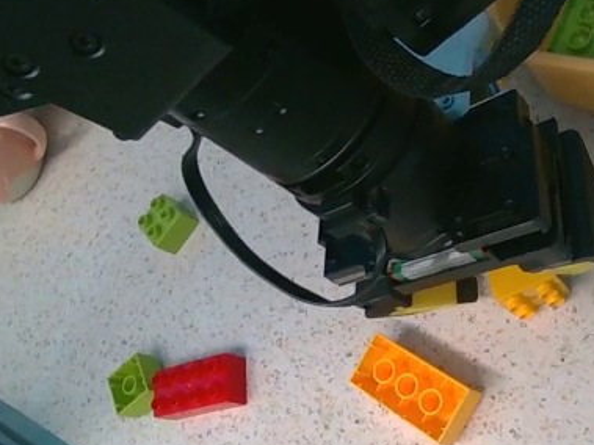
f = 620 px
Reading across the image the way English is read, which one comes earlier, the oblong orange brick at pixel <417, 389> or the lone green brick at pixel <170, 223>?

the lone green brick

After rotating this photo by 360 degrees, is the oblong orange brick at pixel <417, 389> to the left or right of the lone green brick at pixel <170, 223>?

right

Suppose a haze effect is added that grows stronger toward the top of the picture; which of the lone green brick at pixel <170, 223> or the red brick at pixel <201, 386> looks hazier?

the lone green brick

